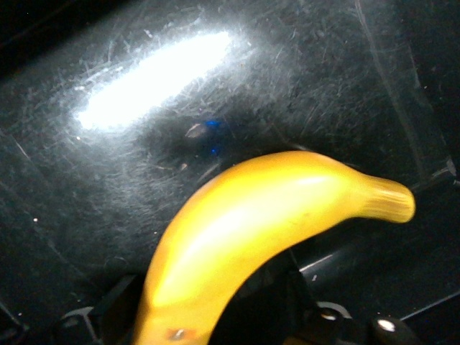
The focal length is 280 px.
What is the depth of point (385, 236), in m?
0.145
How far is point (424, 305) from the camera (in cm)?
15.5
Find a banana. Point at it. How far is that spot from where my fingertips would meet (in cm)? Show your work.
Where the fingertips would meet: pixel (214, 280), depth ≈ 16.4 cm
Banana: pixel (244, 238), depth ≈ 10.5 cm
Ahead = object depth - fingertip depth = 10.5 - 16.4 = -5.9 cm
Right of the fingertips ≈ 1.5 cm
Down from the fingertips ≈ -3.9 cm
Straight-line distance = √(ahead² + right² + down²) = √((-5.9)² + 1.5² + (-3.9)²) = 7.2 cm
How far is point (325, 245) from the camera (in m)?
0.145
